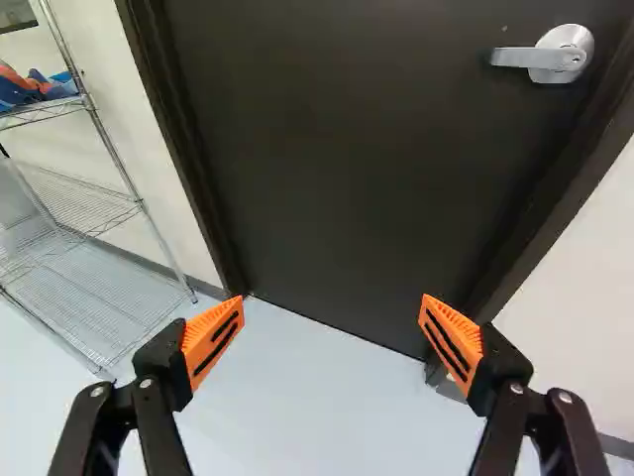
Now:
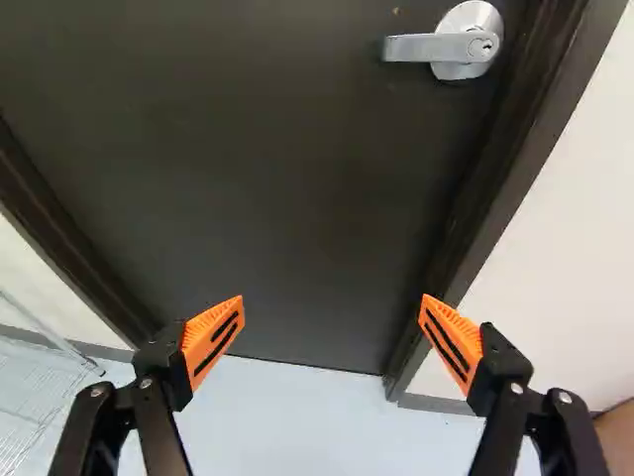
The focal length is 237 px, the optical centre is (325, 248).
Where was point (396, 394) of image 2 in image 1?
[437, 378]
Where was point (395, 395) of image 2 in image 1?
[435, 379]
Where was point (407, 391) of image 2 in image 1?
[448, 376]
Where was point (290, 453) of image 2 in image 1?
[331, 400]
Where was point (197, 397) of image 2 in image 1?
[262, 336]
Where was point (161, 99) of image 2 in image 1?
[303, 88]
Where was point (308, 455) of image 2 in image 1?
[346, 406]
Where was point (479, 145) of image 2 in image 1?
[564, 141]
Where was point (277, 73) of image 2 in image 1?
[397, 72]
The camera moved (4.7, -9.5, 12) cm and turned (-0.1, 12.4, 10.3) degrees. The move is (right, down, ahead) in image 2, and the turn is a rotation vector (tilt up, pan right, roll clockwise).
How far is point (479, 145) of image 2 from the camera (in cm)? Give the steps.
Match in image 1: (564, 141)
Lens distortion: too large to triangulate
Depth ≈ 36.4 cm
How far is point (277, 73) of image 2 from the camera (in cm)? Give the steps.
Match in image 1: (397, 72)
Lens distortion: small
With the camera's turn undone = (397, 72) rotated by (0.1, -12.4, -10.3) degrees = (313, 71)
Parallax in x = 313 − 277 = 36 px
Pixels from centre = 313 − 325 = -12 px
Depth = (focal length × move right − pixels from centre × move ahead) ÷ parallax = (237 × 4.7 − (-12) × 12) ÷ 36 = (1113.9 − (-144)) ÷ 36 = 1257.9 ÷ 36 = 34.9 cm
